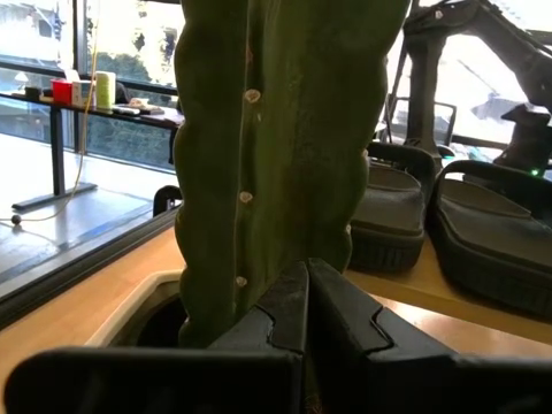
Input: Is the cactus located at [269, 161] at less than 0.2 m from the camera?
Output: Yes
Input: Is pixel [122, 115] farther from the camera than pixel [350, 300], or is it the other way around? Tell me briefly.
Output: Pixel [122, 115] is farther.
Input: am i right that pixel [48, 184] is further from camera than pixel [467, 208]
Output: Yes
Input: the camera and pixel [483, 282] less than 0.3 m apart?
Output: Yes
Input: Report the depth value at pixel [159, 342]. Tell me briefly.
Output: It's 0.171 m away.
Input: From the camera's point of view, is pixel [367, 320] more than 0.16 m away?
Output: No
